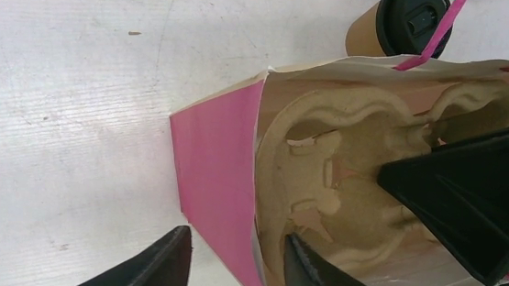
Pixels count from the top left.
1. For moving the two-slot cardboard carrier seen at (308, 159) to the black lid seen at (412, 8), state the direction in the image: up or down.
up
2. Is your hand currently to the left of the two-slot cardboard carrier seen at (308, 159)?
Yes
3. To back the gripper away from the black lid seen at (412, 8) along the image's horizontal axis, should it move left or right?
left
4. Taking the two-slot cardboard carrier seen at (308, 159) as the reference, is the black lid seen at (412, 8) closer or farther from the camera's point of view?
farther
